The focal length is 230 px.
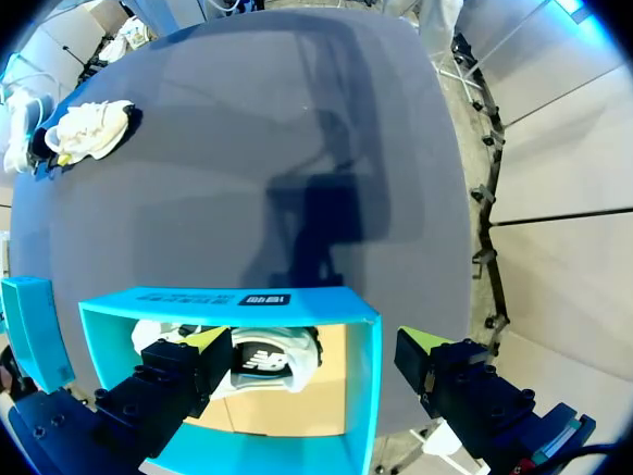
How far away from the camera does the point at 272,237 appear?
0.33 meters

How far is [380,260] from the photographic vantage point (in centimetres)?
33.3

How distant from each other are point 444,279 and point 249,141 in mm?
388

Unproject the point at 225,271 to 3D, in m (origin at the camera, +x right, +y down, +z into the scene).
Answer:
(-0.134, 0.049, 0.319)

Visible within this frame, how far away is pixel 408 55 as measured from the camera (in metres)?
0.36

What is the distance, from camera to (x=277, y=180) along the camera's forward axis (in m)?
0.33

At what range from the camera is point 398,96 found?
0.35 m

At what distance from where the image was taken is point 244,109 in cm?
33.1

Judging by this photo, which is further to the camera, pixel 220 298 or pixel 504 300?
pixel 504 300

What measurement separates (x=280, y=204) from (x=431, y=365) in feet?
0.96

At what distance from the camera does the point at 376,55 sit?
1.150 feet

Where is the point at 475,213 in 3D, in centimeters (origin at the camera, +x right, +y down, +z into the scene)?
(97.5, -15.3, 116.1)

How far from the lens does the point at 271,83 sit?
33.6 centimetres

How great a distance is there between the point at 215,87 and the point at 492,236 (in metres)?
1.41

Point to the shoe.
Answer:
[92, 129]

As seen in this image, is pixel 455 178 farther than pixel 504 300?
No

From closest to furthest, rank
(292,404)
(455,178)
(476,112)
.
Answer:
(292,404) < (455,178) < (476,112)

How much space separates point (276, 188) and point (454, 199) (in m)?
0.30
